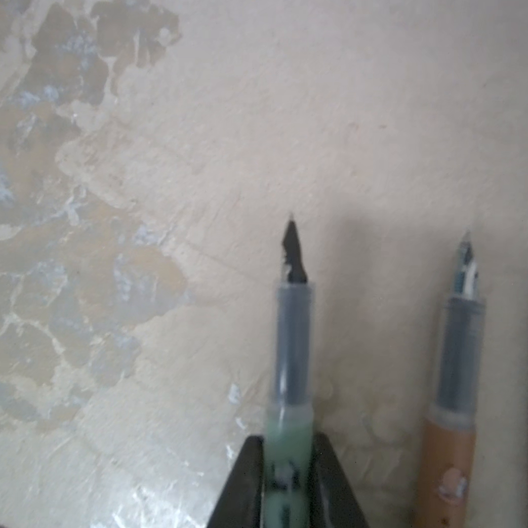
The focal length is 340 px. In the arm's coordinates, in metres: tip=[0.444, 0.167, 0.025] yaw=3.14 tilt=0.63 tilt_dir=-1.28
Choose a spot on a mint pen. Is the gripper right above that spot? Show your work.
Mint pen: pixel (280, 525)
Going straight down, the gripper lands at: (282, 460)
Offset right in the image ≈ 0.003 m
Offset up in the image ≈ -0.007 m
Image right, in the arm's axes = (cos(yaw), sin(yaw)) = (cos(3.14), sin(3.14)) = (-1.000, 0.002)
Image up, in the arm's axes = (-sin(yaw), cos(yaw)) = (-0.002, -1.000)
Move = offset right * image right + offset up * image up = 0.003 * (-1.000, 0.002) + (-0.007) * (-0.002, -1.000) = (-0.003, 0.007) m
Goal = tip + move = (0.444, 0.167) + (-0.003, 0.007) = (0.441, 0.174) m
Length of the move = sqrt((-0.003)^2 + 0.007^2) = 0.008 m
Lined up (within 0.02 m)? 0.008 < 0.02, so yes
